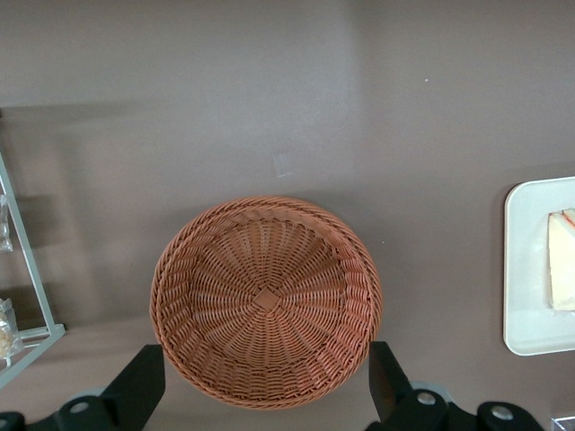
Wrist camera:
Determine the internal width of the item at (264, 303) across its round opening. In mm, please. 274 millimetres
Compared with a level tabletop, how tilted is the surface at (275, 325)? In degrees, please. 2°
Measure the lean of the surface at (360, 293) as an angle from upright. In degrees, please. 31°
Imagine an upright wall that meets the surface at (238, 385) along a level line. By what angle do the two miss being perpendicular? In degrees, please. 60°
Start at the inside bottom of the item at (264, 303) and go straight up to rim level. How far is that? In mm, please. 45 millimetres
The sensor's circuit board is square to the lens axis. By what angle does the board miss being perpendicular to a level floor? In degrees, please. 80°
